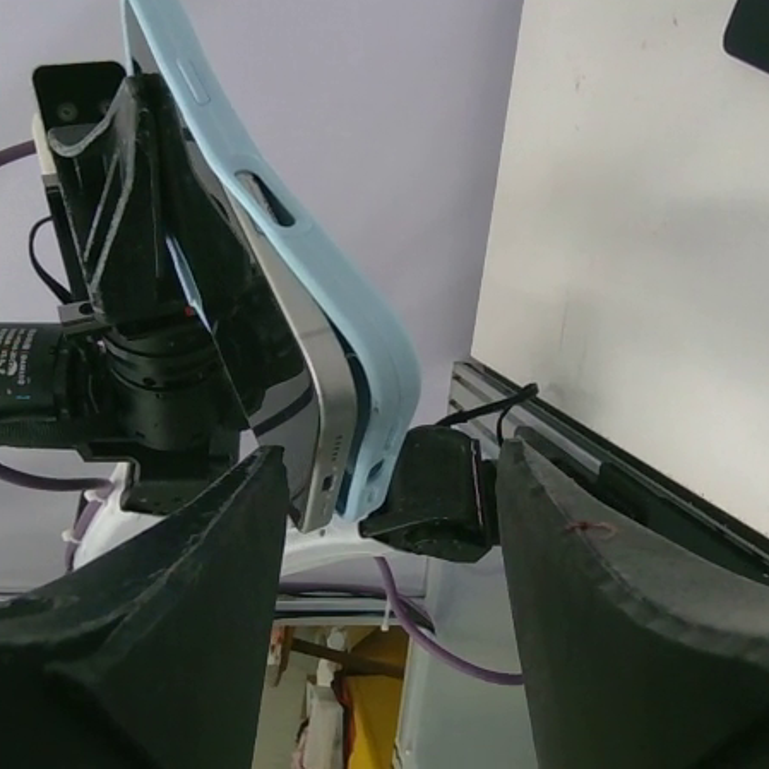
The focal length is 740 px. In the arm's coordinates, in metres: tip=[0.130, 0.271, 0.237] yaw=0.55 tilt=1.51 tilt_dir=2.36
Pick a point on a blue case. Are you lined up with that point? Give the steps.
Blue case: pixel (365, 322)
Where the gripper would land if it went straight down: (394, 452)
Offset right in the picture ~ 0.011 m (measured parallel to the ground, though from here the point appears left of the landing spot)
Offset up in the picture ~ 0.022 m
Picture right, in the arm's axes = (cos(yaw), sin(yaw)) = (cos(0.55), sin(0.55)) = (0.853, 0.523)
Picture up, in the arm's axes = (-sin(yaw), cos(yaw)) = (-0.523, 0.853)
Move = offset right * picture right + offset up * picture up = 0.011 * (0.853, 0.523) + 0.022 * (-0.523, 0.853) = (-0.002, 0.025) m
New position = tip + move = (0.130, 0.271) + (-0.002, 0.025) = (0.128, 0.296) m
Distance to move = sqrt((-0.002)**2 + 0.025**2) = 0.025 m
Lined up (within 0.02 m)? 0.025 >= 0.02, so no
